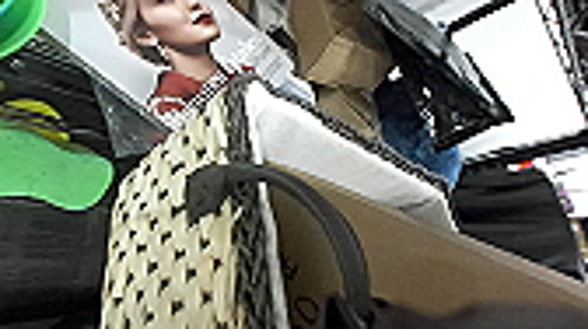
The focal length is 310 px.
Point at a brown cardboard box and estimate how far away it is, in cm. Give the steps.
Pixel: (344, 54)
Endpoints: (299, 45), (383, 45)
Apparent size = 383 − 299 = 84 px
Real size ≈ 12.6 cm
Depth = focal length × real size ÷ apparent size = 310 × 12.6 ÷ 84 = 46.5 cm
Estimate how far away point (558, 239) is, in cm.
113.9
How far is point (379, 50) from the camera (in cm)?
46.7
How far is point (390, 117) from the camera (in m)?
0.607
